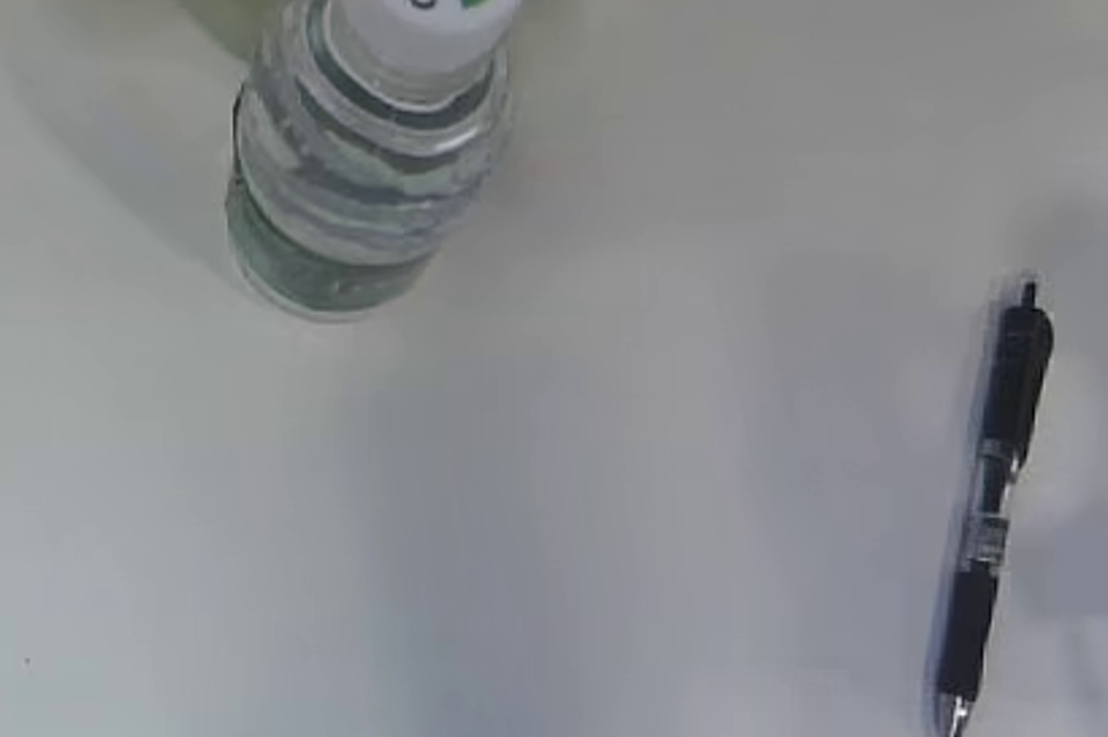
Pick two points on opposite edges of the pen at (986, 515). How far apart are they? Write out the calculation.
Real span ≈ 14.6 cm
Edges: (940, 736), (1036, 283)
Span in pixels = sqrt((1036 - 940)^2 + (736 - 283)^2) = 463 px
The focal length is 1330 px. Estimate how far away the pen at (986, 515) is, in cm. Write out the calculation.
Distance from the camera = focal length * real span / span in pixels = 1330 * 14.6 / 463 = 41.9 cm
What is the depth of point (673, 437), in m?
0.41
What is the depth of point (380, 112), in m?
0.26
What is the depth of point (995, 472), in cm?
42.0
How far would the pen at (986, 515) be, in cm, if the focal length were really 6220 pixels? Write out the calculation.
Distance from the camera = focal length * real span / span in pixels = 6220 * 14.6 / 463 = 196.1 cm
